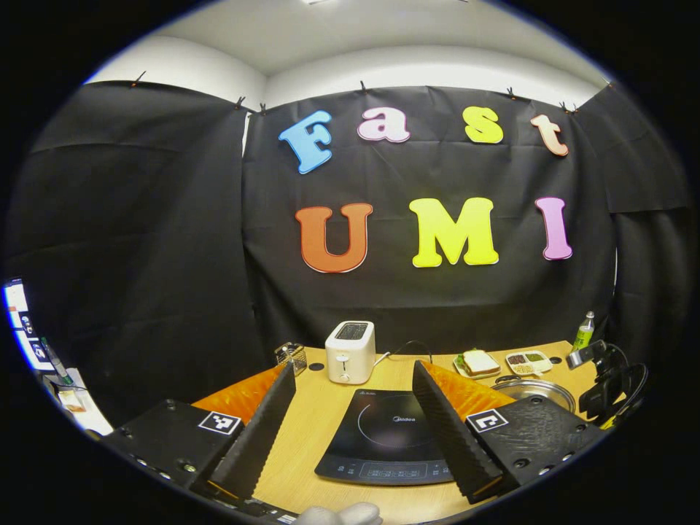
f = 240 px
the surface at (296,257) z-depth ... 90 cm
depth offset the surface at (548,225) relative to the cooktop located at (389,437) ... 35 cm
distance camera to the surface at (399,141) ... 81 cm
sensor-to-surface at (216,292) distance ... 78 cm
